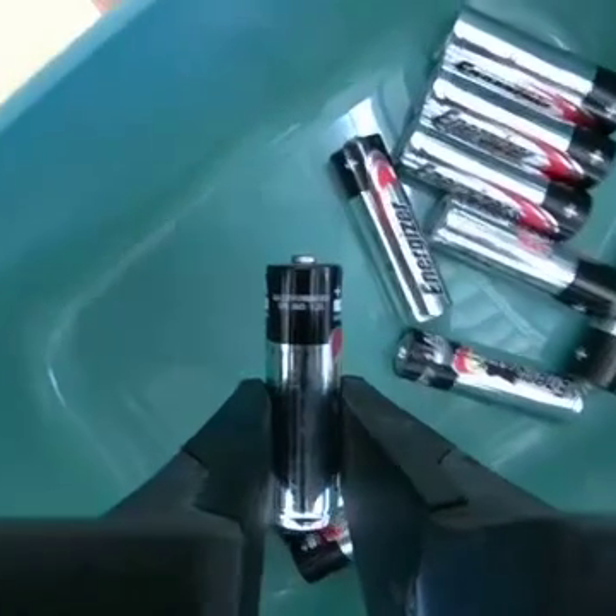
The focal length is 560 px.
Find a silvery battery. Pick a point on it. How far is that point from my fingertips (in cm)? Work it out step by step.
Where the fingertips would meet: pixel (292, 407), depth: about 10.9 cm
Silvery battery: pixel (505, 60), depth: about 13.8 cm
Ahead = object depth - fingertip depth = 13.8 - 10.9 = 2.9 cm
Right of the fingertips: about 5.6 cm
Down from the fingertips: about -8.1 cm
Straight-line distance = sqrt(ahead^2 + right^2 + down^2) = sqrt(2.9^2 + 5.6^2 + (-8.1)^2) = 10.3 cm
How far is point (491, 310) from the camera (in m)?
0.156
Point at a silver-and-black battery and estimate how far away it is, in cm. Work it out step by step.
Position in the image: (300, 281)
Edge pixels: (303, 257), (303, 531)
Size in the image = 531 - 257 = 274 px
Physical size: about 4.7 cm
Depth = focal length * physical size / size in the image = 560 * 4.7 / 274 = 9.6 cm
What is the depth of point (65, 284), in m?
0.156
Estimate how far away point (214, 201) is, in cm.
15.7
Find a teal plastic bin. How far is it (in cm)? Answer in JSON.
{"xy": [23, 339], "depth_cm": 15.4}
